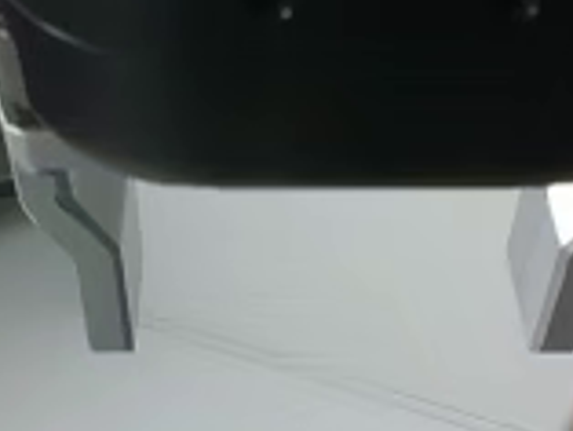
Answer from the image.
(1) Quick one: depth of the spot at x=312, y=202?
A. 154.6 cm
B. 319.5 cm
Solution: A
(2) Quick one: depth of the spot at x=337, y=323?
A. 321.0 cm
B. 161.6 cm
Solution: B
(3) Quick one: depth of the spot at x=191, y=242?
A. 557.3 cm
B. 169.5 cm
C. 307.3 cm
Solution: B
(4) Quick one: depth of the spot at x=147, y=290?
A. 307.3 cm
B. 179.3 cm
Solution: B
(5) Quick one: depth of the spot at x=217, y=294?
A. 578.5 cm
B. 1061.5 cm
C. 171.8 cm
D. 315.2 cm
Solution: C
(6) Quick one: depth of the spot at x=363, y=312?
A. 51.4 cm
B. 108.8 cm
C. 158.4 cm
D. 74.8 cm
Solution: C
